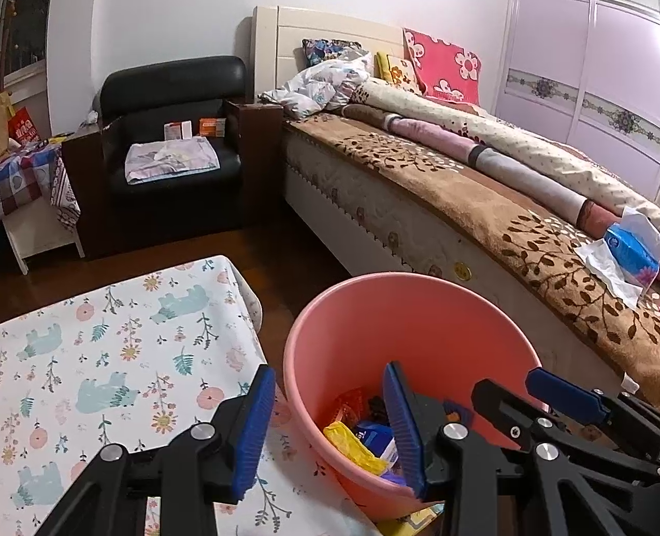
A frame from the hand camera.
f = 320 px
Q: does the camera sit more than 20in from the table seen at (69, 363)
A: No
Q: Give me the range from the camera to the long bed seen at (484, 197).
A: 24.1in
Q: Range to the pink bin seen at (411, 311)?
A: 13.0in
